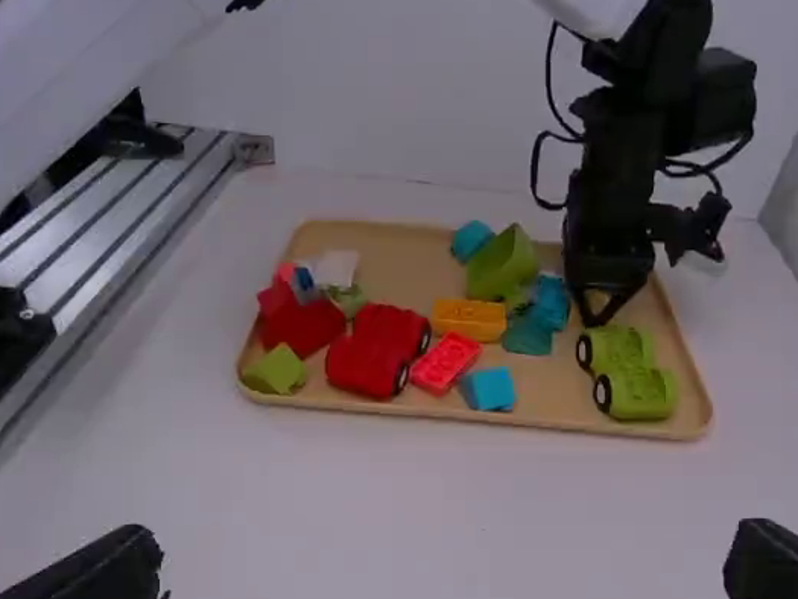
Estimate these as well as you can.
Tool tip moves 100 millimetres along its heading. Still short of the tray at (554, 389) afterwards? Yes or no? Yes.
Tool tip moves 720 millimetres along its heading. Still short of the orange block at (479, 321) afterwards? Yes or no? No.
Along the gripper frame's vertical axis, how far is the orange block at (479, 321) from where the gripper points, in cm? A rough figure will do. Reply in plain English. For the arm to point straight at the orange block at (479, 321), its up/down shift in the gripper's own frame is 14 centimetres down.
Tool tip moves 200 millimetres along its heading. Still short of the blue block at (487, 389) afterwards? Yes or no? Yes.
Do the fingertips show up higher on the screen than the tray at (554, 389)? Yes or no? No.
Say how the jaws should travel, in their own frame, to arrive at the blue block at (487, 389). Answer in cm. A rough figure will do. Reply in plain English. The fingertips will meet the blue block at (487, 389) after a gripper-frame move of 3 centimetres to the right, 16 centimetres down and 32 centimetres forward.
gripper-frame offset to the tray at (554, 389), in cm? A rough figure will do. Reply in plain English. In the end effector's own frame, reaching the tray at (554, 389) takes a move of 9 centimetres to the right, 18 centimetres down and 35 centimetres forward.
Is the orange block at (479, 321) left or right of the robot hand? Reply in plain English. To bring the tool in line with the orange block at (479, 321), nudge it right.
